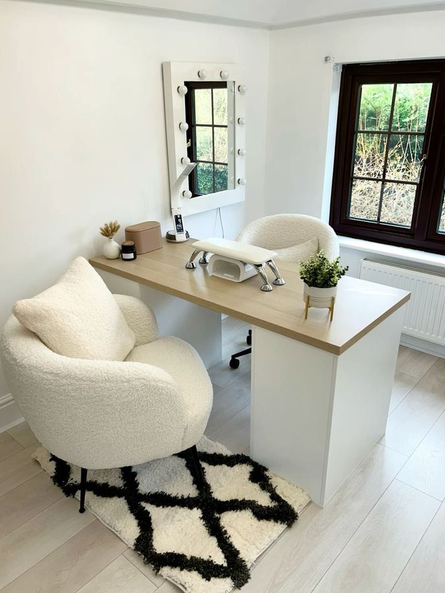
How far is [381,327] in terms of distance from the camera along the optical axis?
1.92m

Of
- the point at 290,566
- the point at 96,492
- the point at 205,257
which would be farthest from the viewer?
the point at 205,257

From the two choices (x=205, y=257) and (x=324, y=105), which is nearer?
(x=205, y=257)

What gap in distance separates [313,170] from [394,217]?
2.04ft

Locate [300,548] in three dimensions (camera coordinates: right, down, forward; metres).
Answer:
(0.28, 0.92, 1.73)

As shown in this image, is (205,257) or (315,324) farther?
(205,257)

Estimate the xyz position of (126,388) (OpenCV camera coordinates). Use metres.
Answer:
(-0.31, 0.30, 1.54)

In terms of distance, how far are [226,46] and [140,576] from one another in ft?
9.20

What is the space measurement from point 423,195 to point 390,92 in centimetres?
67

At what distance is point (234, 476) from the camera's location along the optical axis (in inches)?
79.7

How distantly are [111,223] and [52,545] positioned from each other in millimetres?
1557

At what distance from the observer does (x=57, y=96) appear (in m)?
2.19

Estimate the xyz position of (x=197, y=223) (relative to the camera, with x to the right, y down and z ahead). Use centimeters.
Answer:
(-16, -48, 312)

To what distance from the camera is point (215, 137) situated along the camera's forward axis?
9.59 feet

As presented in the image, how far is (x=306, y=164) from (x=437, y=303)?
126 centimetres

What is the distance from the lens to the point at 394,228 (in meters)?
3.15

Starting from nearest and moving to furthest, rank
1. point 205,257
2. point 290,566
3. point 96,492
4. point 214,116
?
point 290,566, point 96,492, point 205,257, point 214,116

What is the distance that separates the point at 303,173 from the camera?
3282 mm

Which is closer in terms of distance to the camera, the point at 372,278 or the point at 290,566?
the point at 290,566

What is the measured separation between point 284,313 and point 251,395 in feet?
1.31

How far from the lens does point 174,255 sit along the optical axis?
2587mm

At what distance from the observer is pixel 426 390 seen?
2645 millimetres

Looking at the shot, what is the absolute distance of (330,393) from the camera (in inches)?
68.0
